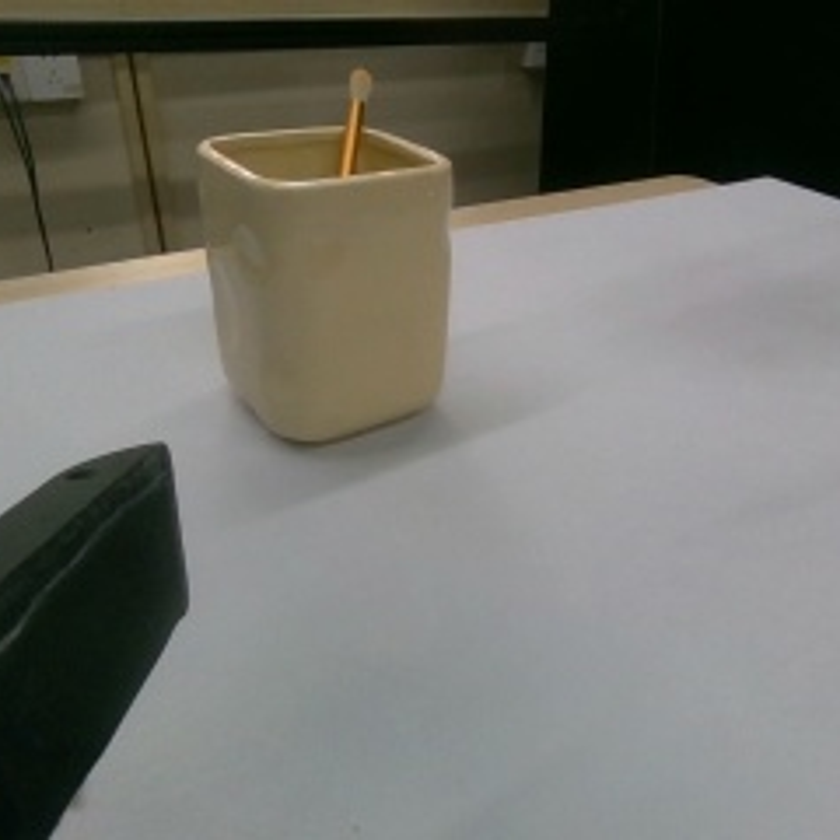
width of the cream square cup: 9.4 centimeters.
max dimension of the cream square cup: 13.3 centimeters.
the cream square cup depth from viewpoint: 26.7 centimeters.
